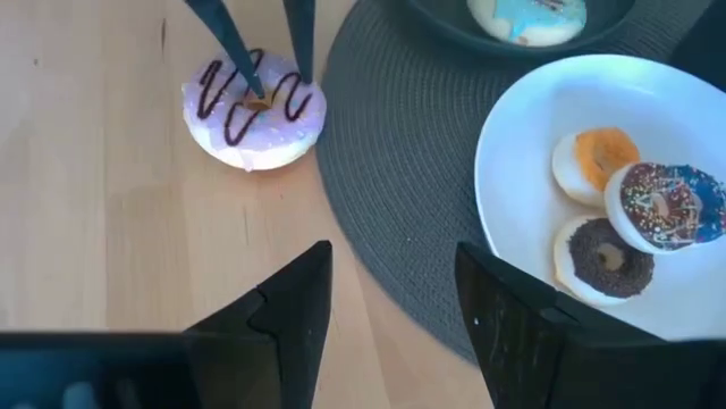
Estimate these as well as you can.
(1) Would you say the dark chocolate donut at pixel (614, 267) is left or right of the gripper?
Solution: To center on the dark chocolate donut at pixel (614, 267), the arm must translate right.
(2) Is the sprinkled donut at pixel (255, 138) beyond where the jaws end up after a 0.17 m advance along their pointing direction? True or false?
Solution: False.
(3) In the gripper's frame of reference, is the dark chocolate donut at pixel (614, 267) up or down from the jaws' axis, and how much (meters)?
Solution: The up/down move of the end effector in its own frame that lines it up with the dark chocolate donut at pixel (614, 267) is 0.04 m down.
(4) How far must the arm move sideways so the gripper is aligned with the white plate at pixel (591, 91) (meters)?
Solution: Taken left-right from the claw, the white plate at pixel (591, 91) is located 0.15 m right.
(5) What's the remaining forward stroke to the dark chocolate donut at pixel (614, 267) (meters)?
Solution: The forward distance from the fingertips along the gripper's pointing direction to the dark chocolate donut at pixel (614, 267) is 0.07 m.
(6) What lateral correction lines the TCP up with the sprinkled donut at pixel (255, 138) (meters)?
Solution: The lateral move that lines the hand up with the sprinkled donut at pixel (255, 138) is 0.07 m left.
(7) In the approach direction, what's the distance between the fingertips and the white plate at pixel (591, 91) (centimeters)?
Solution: Along where the gripper points, the separation between its tips and the white plate at pixel (591, 91) is 17 cm.
